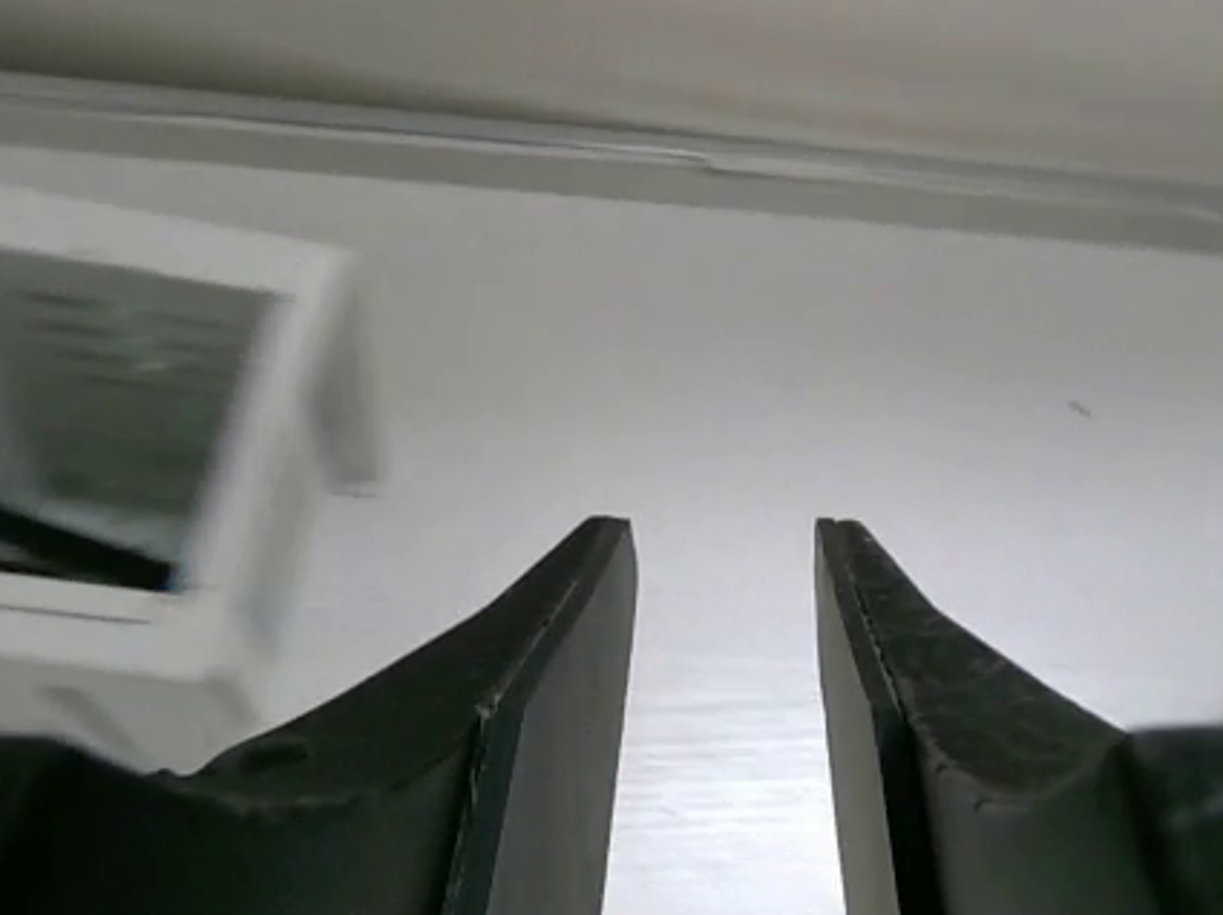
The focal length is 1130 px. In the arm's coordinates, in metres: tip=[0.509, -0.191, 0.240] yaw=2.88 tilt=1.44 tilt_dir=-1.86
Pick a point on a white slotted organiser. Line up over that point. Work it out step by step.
White slotted organiser: pixel (128, 378)
Where the gripper would land: (568, 852)
Gap right in the image ~ -0.130 m
Gap up in the image ~ 0.097 m
Image right, in the arm's axes = (cos(yaw), sin(yaw)) = (cos(2.88), sin(2.88)) = (-0.966, 0.259)
Image up, in the arm's axes = (-sin(yaw), cos(yaw)) = (-0.259, -0.966)
Move = gap right * image right + gap up * image up = -0.130 * (-0.966, 0.259) + 0.097 * (-0.259, -0.966) = (0.100, -0.127) m
Target = tip + move = (0.509, -0.191) + (0.100, -0.127) = (0.609, -0.318) m
Distance to move = sqrt(0.100**2 + (-0.127)**2) = 0.162 m
Lined up before the move (within 0.02 m)? 0.162 >= 0.02, so no
